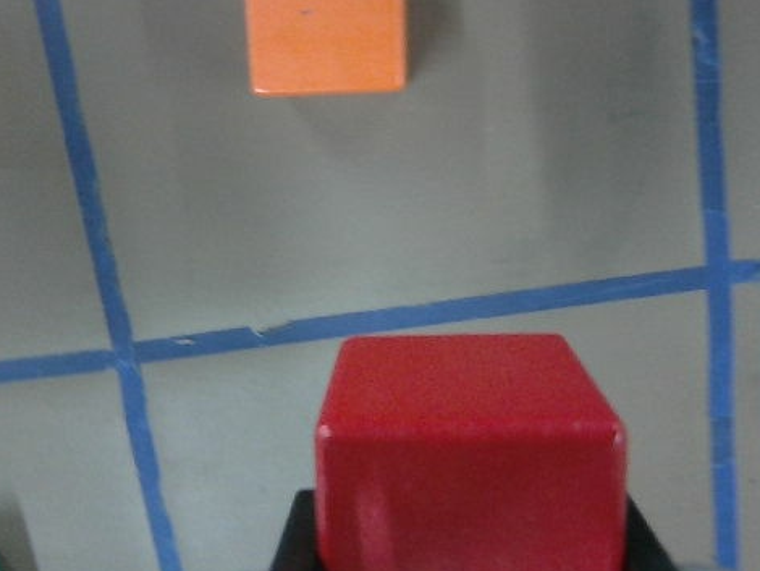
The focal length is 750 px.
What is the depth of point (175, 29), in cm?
28.5
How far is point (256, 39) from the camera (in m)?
0.239
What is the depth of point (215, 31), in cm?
28.5
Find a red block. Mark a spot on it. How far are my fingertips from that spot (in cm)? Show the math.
Where the fingertips would meet: at (458, 528), depth ≈ 16.0 cm
Red block: at (472, 450), depth ≈ 11.9 cm
Ahead = object depth - fingertip depth = 11.9 - 16.0 = -4.1 cm
Right of the fingertips ≈ -0.1 cm
Down from the fingertips ≈ -2.7 cm
Distance = √(ahead² + right² + down²) = √((-4.1)² + (-0.1)² + (-2.7)²) = 4.9 cm
